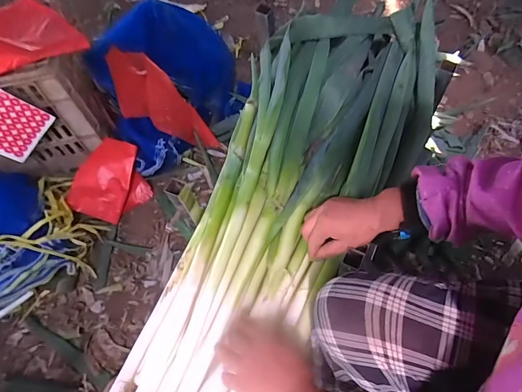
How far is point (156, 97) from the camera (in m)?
0.989
